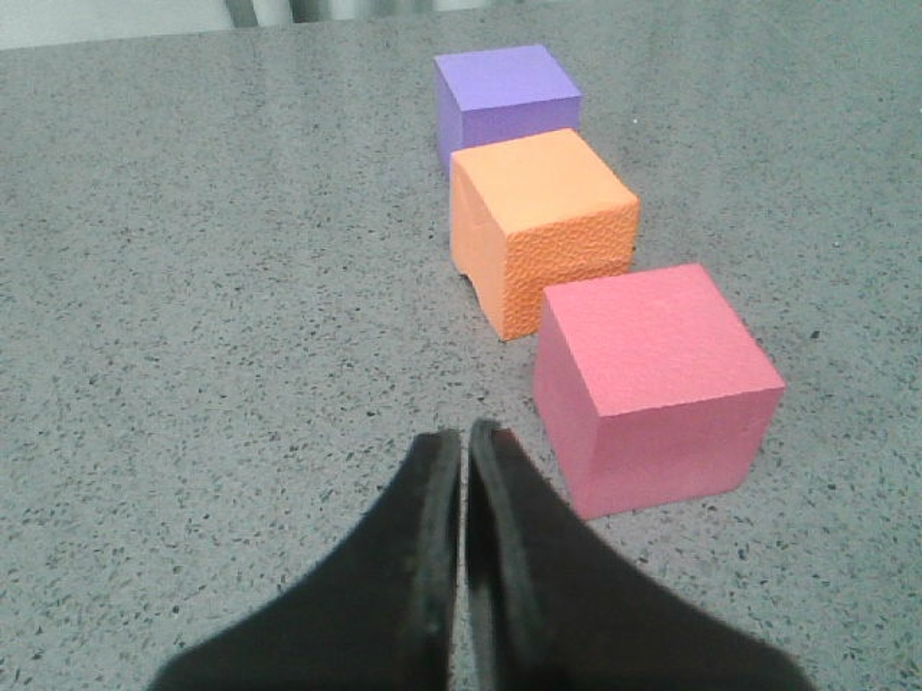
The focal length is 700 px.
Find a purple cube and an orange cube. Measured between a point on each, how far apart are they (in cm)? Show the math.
Purple cube: at (500, 94), depth ≈ 34.8 cm
Orange cube: at (545, 216), depth ≈ 27.7 cm
Offset in the image plane ≈ 7.1 cm
Depth offset = 34.8 − 27.7 = 7.1 cm
Straight-line distance = √(offset in the image plane² + depth offset²) = √(7.1² + 7.1²) = 10.0 cm
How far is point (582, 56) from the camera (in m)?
0.513
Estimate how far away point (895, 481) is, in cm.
25.7
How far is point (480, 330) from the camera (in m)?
0.315
